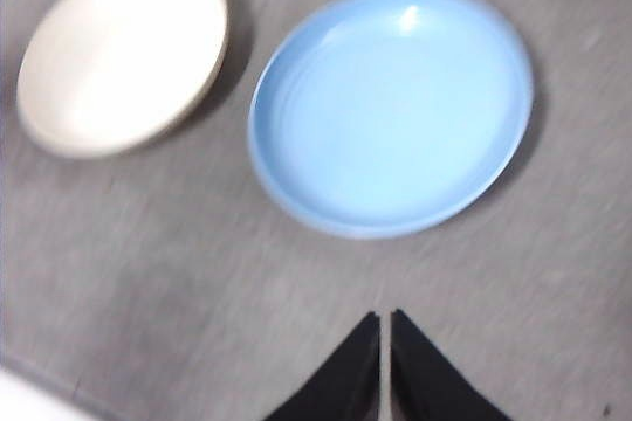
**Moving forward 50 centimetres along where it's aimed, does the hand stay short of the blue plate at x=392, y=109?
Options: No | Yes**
No

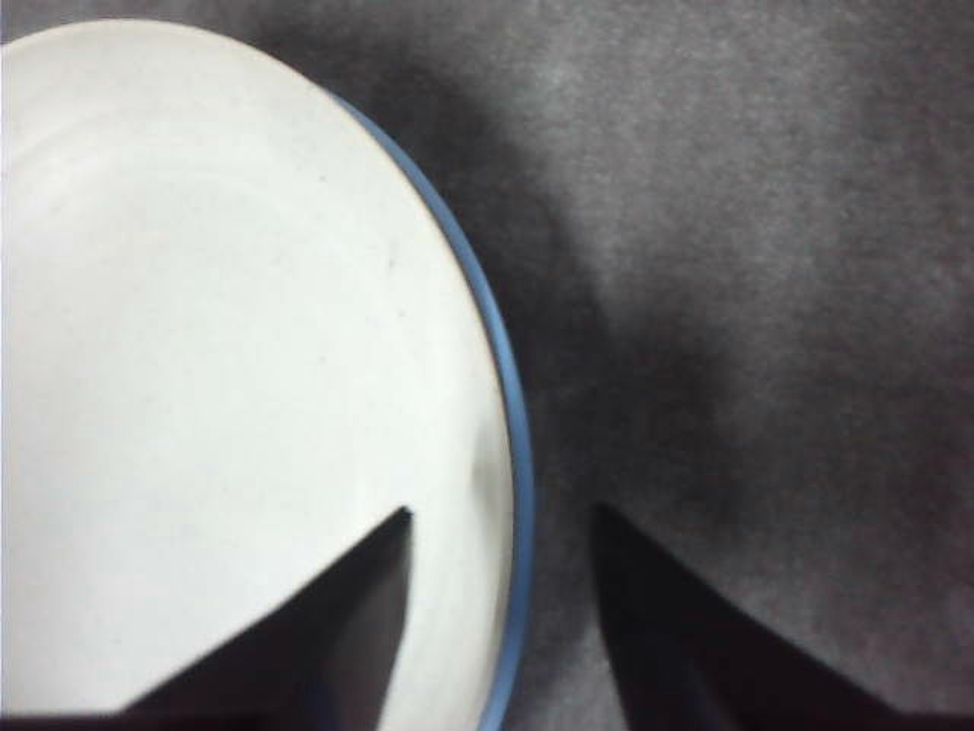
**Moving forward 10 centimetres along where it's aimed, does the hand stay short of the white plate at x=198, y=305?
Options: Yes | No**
No

